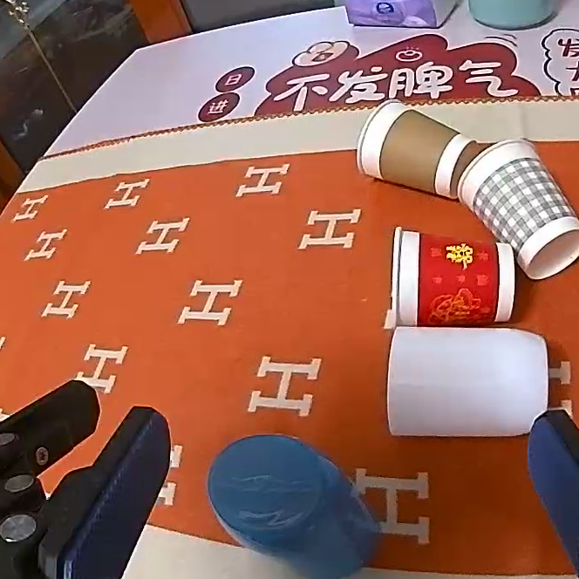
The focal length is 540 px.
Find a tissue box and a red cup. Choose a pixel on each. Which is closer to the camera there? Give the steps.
Tissue box: at (371, 6), depth ≈ 67.4 cm
Red cup: at (448, 282), depth ≈ 33.5 cm
Compare the depths: 33.5 < 67.4
Answer: red cup
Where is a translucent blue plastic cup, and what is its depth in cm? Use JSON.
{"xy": [279, 498], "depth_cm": 22.6}
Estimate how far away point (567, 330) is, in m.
0.354
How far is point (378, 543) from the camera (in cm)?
29.5
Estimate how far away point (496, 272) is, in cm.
33.5
